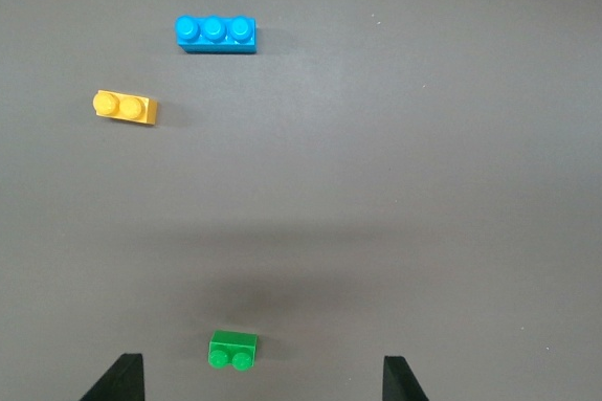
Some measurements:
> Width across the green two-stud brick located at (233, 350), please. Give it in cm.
about 4.5 cm
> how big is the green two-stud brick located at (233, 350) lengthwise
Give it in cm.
about 6.6 cm
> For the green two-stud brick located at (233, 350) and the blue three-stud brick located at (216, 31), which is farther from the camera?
the green two-stud brick
